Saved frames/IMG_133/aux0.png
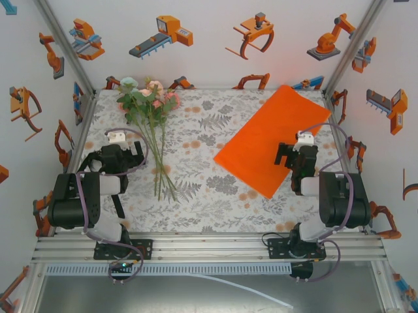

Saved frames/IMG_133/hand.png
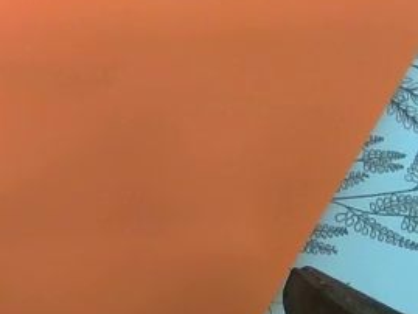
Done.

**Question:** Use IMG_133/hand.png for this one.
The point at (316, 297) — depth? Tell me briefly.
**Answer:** 13.4 centimeters.

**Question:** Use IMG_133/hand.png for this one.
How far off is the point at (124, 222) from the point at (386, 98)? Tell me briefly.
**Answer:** I'd say 8.9 centimeters.

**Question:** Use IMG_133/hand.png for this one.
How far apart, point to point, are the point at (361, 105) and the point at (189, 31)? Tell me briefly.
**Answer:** Around 5.8 centimeters, point to point.

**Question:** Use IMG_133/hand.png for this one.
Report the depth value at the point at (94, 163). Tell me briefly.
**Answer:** It's about 18.0 centimeters away.

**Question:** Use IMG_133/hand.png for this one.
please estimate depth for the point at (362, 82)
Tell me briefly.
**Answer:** The point at (362, 82) sits about 20.1 centimeters away.

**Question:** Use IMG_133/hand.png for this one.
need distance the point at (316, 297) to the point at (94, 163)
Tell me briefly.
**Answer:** Just about 7.9 centimeters.

